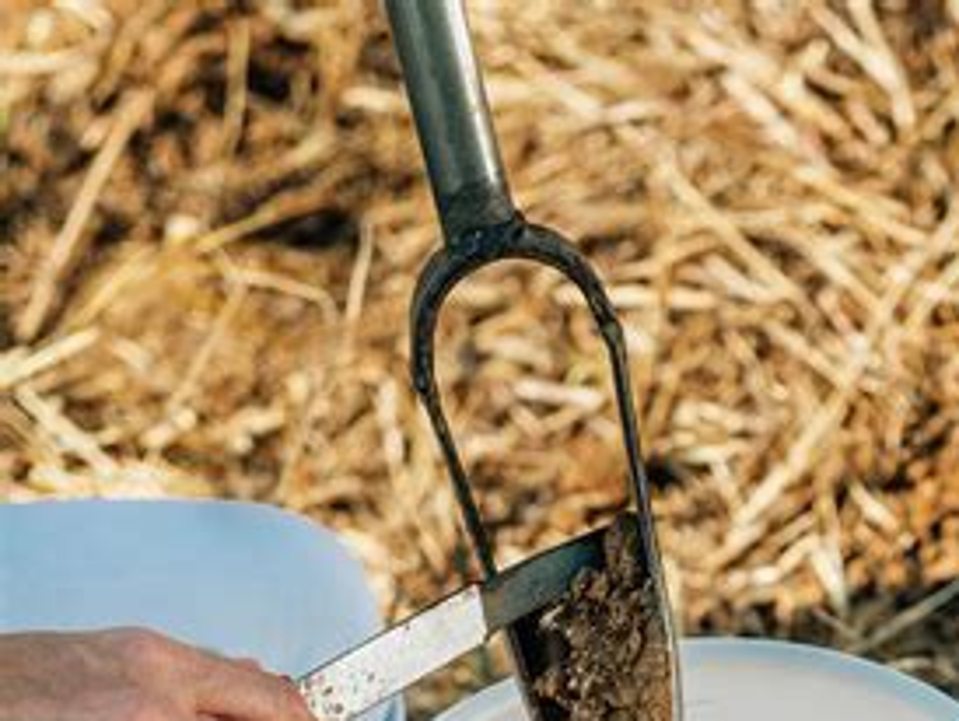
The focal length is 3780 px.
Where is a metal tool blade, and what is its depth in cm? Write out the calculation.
Pixel: (442, 631)
Edges: (309, 705), (603, 540)
Size in the image = sqrt((603 - 309)^2 + (705 - 540)^2) = 337 px
Actual size ≈ 11.6 cm
Distance = focal length * actual size / size in the image = 3780 * 11.6 / 337 = 130.1 cm
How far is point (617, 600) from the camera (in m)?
1.351
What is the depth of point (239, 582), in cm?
150.4
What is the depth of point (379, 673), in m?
1.295
